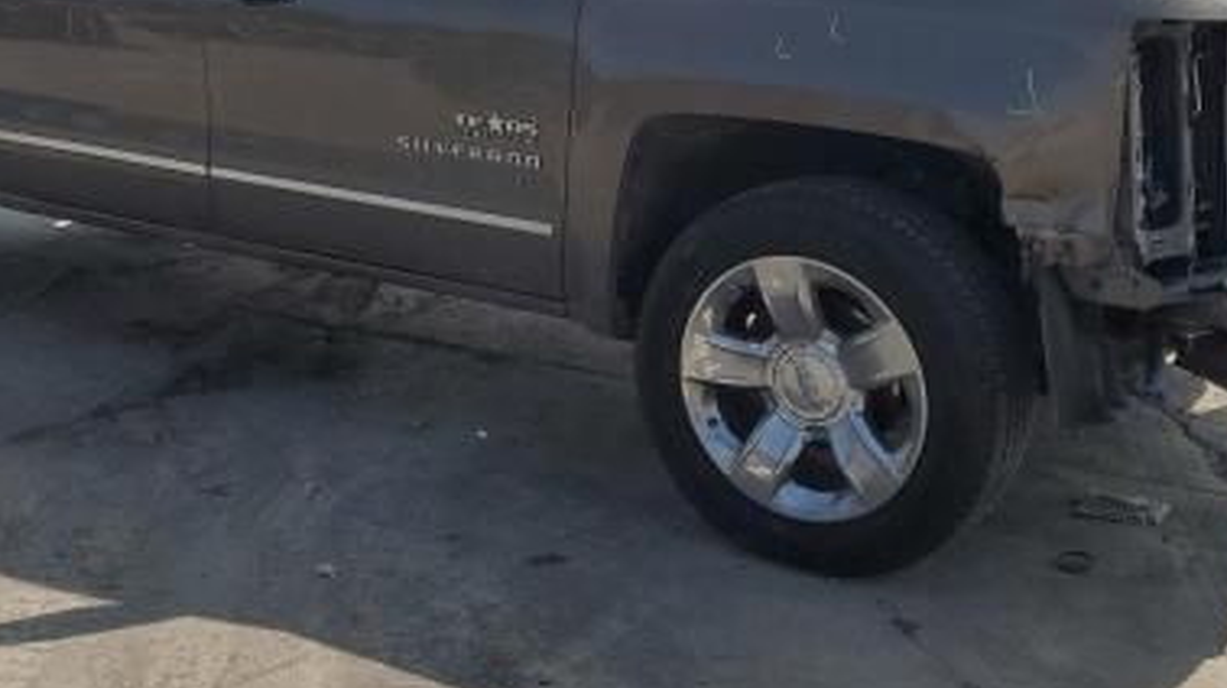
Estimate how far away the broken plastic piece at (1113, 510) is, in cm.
436.7
